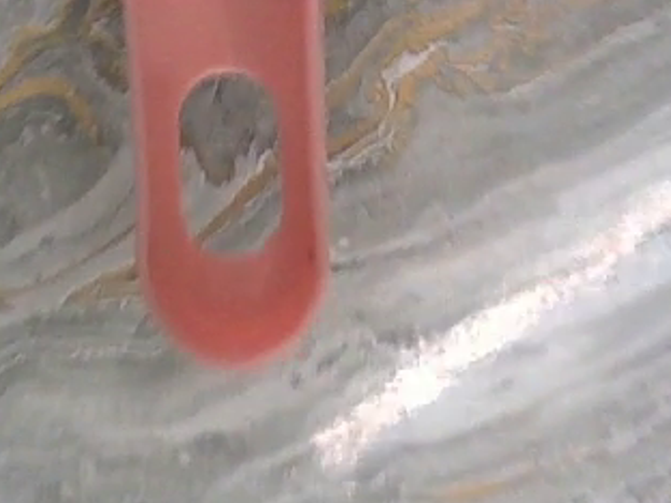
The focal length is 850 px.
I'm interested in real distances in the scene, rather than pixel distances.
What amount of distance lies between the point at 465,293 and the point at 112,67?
0.243 ft

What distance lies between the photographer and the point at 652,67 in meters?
0.150

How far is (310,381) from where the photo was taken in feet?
0.527

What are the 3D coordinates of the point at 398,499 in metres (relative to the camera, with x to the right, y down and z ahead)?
(0.013, 0.051, 0.172)

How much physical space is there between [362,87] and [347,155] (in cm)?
1.2

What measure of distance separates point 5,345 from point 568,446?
0.113m

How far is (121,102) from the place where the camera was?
0.456 ft

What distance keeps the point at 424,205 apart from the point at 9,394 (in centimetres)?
8.4

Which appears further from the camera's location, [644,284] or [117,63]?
[644,284]

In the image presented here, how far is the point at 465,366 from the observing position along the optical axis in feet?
0.537

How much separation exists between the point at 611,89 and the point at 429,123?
32mm

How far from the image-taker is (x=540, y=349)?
0.165 m

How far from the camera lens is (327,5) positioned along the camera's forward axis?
139 millimetres

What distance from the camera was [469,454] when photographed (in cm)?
17.1

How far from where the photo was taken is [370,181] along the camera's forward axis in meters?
0.149

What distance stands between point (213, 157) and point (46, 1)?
1.42 inches

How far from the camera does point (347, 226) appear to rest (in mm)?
152

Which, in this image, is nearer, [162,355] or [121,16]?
[121,16]

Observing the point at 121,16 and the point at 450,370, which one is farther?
the point at 450,370

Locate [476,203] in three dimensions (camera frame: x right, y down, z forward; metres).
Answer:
(0.025, -0.008, 0.153)

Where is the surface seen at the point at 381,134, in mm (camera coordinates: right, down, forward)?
(8, -20, 147)
